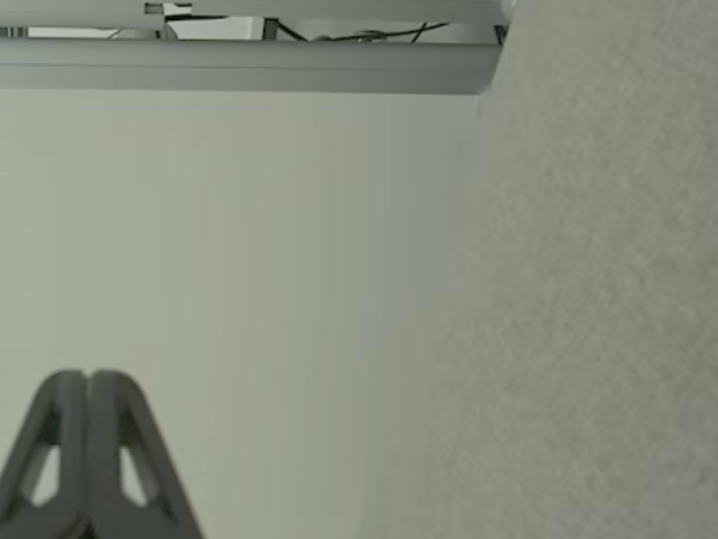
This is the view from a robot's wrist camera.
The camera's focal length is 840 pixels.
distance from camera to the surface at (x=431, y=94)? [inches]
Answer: 27.5 inches
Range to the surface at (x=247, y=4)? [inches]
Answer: 25.1 inches
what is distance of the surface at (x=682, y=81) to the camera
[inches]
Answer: 9.8 inches
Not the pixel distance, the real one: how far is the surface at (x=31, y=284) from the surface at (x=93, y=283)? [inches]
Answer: 2.2 inches
